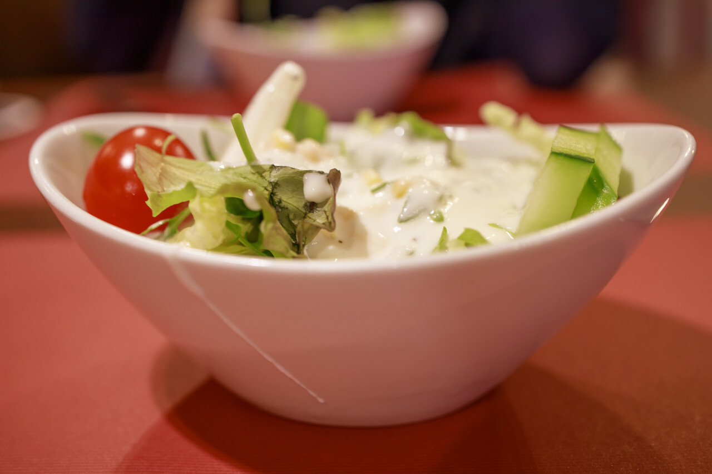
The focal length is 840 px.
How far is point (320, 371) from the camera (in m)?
0.183
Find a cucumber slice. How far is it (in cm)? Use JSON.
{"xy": [559, 180], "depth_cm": 19.9}
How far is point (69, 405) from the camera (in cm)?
21.9
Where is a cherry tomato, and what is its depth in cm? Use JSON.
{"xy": [123, 180], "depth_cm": 22.0}
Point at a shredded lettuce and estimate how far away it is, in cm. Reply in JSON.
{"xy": [517, 125], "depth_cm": 27.6}
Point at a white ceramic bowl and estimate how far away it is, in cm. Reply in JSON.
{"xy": [364, 302], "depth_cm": 16.5}
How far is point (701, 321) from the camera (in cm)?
24.4
